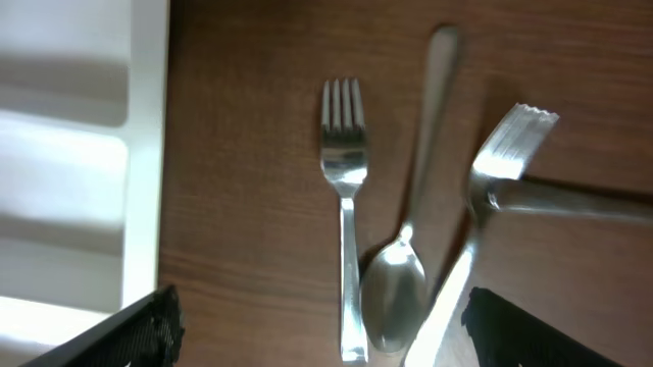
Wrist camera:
Is it false that the long metal handle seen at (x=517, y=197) sits right of the photo's centre?
=> No
Which of left or right would make the claim 'the long metal handle isn't on the gripper's ___' the truth, judging by the camera view?
=> Left
